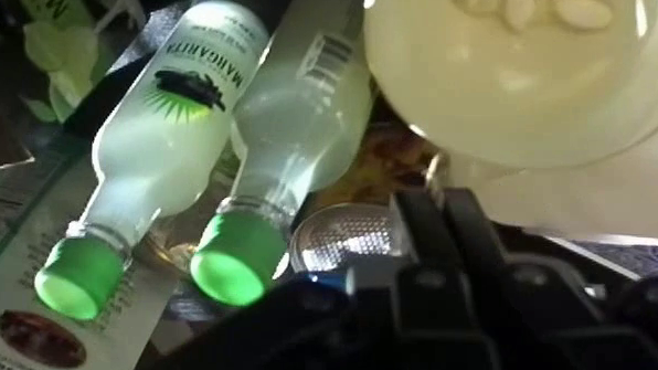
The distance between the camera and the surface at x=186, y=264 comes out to 435 mm.
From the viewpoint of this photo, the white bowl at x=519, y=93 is 323 mm away.
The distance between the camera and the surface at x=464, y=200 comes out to 161 mm.
